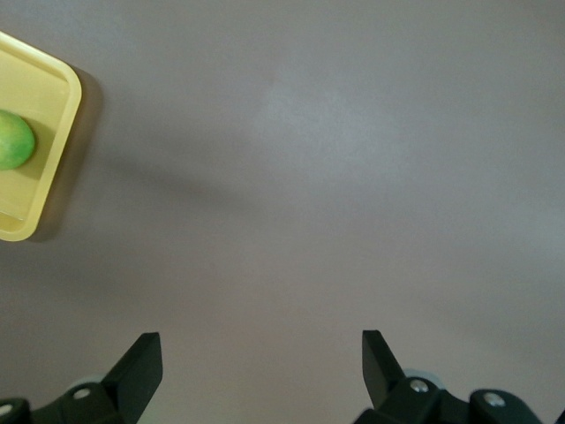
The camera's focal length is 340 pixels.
Input: Looking down from my wrist, is the apple off to my left?
Output: Yep
Input: How much more forward travel do the fingers need to be level with the apple, in inches? A rough figure will do.
Output: Approximately 11 inches
